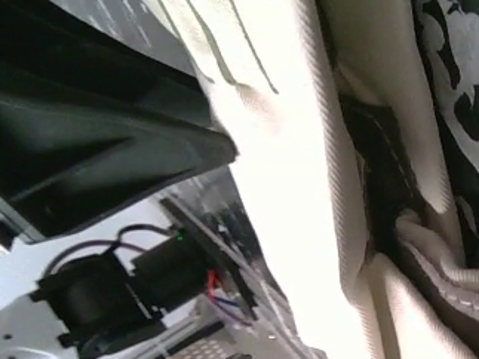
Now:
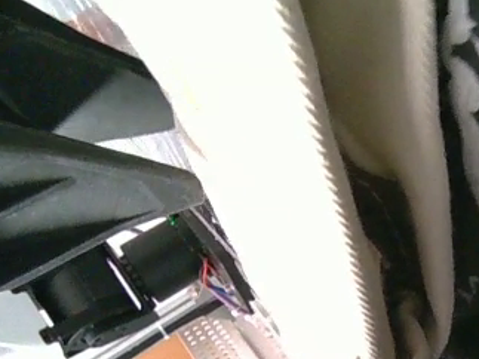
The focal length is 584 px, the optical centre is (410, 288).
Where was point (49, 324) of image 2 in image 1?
[66, 331]
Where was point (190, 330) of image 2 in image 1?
[191, 354]
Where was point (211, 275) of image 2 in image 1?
[216, 287]
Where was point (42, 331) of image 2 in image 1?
[59, 337]
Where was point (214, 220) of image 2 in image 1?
[224, 221]
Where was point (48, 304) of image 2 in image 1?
[65, 313]
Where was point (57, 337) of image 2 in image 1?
[73, 342]
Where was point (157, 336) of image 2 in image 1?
[160, 358]
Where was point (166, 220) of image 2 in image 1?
[173, 232]
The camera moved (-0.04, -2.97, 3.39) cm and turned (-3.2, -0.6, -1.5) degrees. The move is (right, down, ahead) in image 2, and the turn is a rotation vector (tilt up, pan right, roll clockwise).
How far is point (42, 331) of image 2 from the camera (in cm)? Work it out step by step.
Same point in image 1: (59, 337)
Lens distortion: too large to triangulate
Depth ≈ 45.5 cm
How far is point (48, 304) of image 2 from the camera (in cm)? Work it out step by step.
Same point in image 1: (65, 313)
Lens distortion: too large to triangulate
Depth ≈ 46.2 cm
